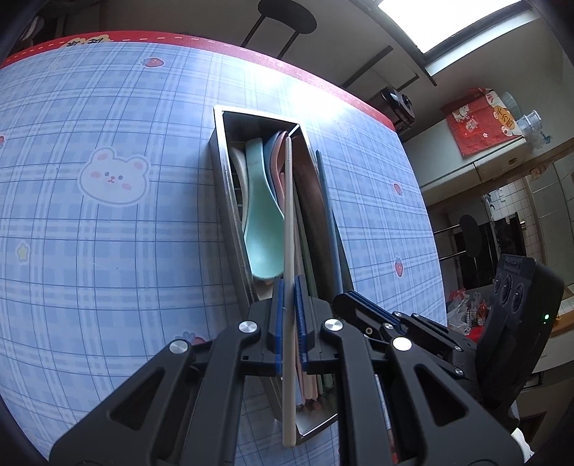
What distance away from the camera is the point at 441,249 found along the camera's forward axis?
2.363 m

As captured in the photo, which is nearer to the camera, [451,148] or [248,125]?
[248,125]

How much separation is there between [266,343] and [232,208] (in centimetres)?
9.5

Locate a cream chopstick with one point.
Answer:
(288,229)

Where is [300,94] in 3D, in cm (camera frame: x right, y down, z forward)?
(2.1, -21.8, 30.7)

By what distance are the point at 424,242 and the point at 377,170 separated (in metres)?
0.181

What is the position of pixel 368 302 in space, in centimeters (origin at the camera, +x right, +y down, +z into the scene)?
(6.1, 5.4, 15.3)

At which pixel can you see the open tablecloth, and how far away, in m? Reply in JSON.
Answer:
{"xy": [108, 251], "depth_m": 0.123}

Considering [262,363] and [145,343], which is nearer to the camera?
[262,363]

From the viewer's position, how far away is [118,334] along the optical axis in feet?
0.359

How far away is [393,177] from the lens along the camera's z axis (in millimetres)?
389

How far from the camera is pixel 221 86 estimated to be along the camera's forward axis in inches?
8.83

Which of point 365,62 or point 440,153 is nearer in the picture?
point 365,62

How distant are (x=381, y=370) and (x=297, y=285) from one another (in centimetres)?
6.1

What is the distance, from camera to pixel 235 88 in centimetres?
23.5

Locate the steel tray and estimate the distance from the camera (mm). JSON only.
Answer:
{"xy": [230, 201], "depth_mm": 146}

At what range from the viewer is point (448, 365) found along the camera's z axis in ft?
0.297

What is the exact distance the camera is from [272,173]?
0.189 m

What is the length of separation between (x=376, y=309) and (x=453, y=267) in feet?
11.512

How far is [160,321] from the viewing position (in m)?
0.131
